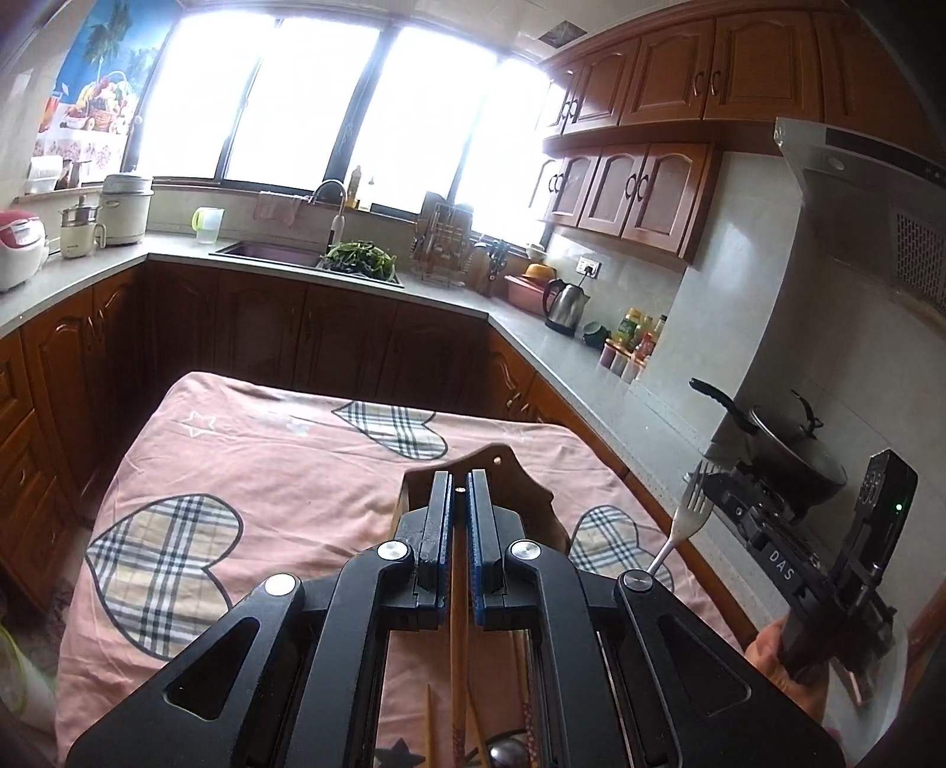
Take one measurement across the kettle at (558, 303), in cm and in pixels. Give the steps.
Actual size: about 19.3 cm
Edges: (542, 297), (582, 313)
Size in pixels = sqrt((582 - 542)^2 + (313 - 297)^2) = 43 px
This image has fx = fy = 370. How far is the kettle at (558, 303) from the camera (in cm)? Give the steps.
Depth = focal length * actual size / size in pixels = 370 * 19.3 / 43 = 166.1 cm
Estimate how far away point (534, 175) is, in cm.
176.2
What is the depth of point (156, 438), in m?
0.370
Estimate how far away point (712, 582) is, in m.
0.426
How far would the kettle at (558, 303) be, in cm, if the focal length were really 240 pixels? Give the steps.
Depth = focal length * actual size / size in pixels = 240 * 19.3 / 43 = 107.7 cm
